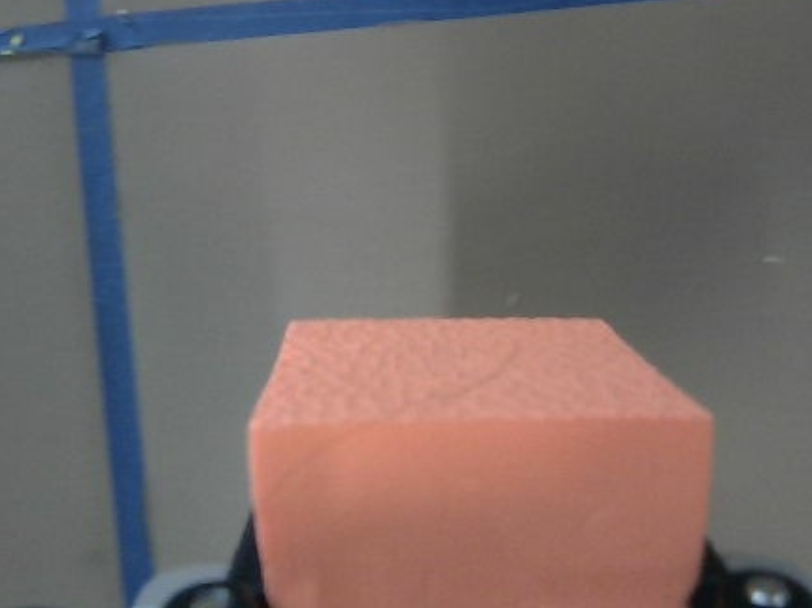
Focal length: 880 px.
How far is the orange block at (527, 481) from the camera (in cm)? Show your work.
Physical span ≈ 5.8 cm
Edges: (252, 481), (709, 481)
Span in the image = 709 - 252 = 457 px
Depth = focal length × physical span / span in the image = 880 × 5.8 / 457 = 11.2 cm
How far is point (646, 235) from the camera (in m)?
0.241
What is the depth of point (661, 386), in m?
0.125
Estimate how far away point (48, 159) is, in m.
0.247
